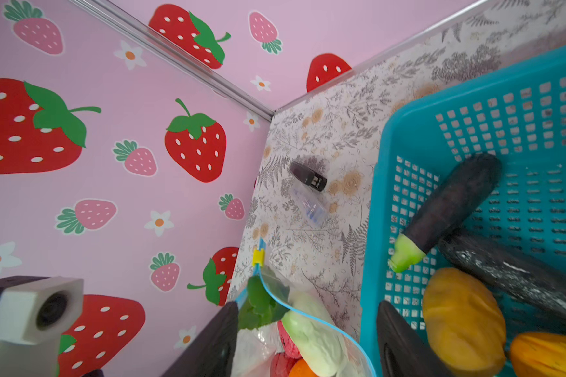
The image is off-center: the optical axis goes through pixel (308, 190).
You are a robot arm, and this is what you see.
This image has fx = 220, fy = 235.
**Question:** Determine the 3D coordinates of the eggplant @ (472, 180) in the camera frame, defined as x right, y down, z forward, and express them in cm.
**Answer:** (16.7, -0.8, 22.2)

